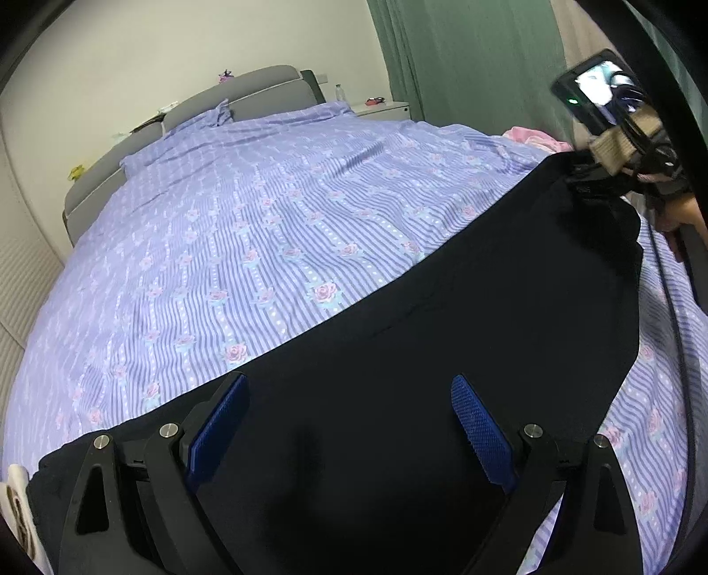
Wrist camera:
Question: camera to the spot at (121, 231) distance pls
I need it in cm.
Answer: 60.1 centimeters

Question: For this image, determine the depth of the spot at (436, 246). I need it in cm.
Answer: 25.3 centimeters

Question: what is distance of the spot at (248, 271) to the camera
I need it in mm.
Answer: 293 millimeters

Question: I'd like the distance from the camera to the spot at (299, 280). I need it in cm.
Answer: 26.3 centimeters

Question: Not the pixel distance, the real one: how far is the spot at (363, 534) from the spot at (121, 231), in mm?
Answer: 935 millimeters

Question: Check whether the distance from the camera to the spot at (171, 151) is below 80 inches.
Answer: yes

